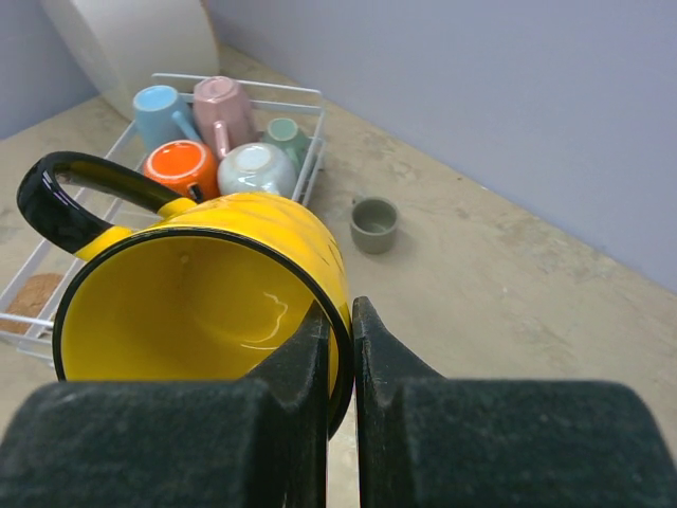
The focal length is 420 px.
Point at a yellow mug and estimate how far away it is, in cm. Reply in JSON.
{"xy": [191, 296], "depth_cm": 17.1}
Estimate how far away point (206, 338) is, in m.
0.173
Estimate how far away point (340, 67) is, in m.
0.725
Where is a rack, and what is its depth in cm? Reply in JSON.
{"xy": [34, 343], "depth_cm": 46.0}
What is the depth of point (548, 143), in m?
0.543
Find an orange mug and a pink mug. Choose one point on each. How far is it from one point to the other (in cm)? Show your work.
Orange mug: pixel (184, 164), depth: about 49.7 cm
Pink mug: pixel (222, 106), depth: about 53.5 cm
Difference in the image plane: about 9.1 cm
Depth difference = 53.5 - 49.7 = 3.8 cm
Total distance = sqrt(difference in the image plane^2 + depth difference^2) = sqrt(9.1^2 + 3.8^2) = 9.9 cm
